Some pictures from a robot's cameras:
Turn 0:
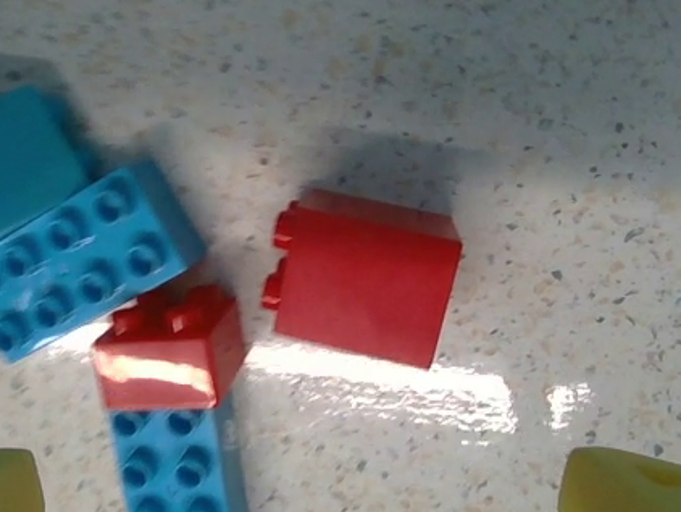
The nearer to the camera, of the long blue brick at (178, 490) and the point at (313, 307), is the point at (313, 307).
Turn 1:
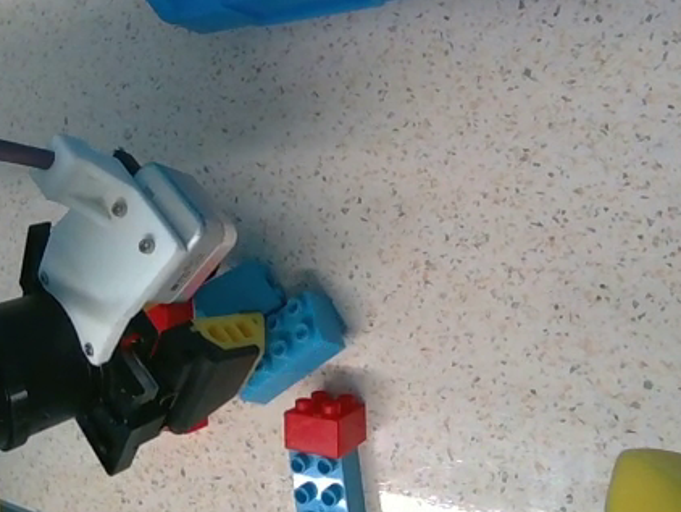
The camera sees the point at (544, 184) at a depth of 0.290 m.
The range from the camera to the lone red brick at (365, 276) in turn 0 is 0.146 m.
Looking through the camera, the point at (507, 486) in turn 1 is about 0.303 m away.
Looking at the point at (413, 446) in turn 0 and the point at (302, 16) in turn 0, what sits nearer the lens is the point at (302, 16) in turn 0.
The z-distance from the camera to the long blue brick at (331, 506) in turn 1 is 0.323 m.
